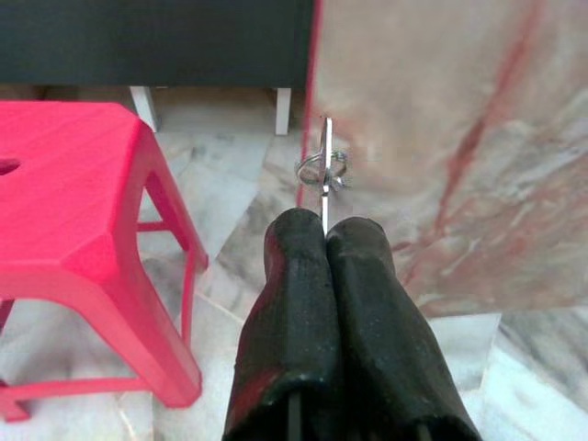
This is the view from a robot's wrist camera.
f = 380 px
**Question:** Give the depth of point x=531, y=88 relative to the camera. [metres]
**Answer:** 0.273 m

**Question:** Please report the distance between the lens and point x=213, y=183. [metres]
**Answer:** 1.062 m

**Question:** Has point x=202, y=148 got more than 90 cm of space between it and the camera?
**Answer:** yes

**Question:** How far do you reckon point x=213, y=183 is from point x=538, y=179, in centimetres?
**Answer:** 85.4 cm

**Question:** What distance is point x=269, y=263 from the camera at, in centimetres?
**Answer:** 8.3 cm

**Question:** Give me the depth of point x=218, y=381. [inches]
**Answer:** 27.7 in

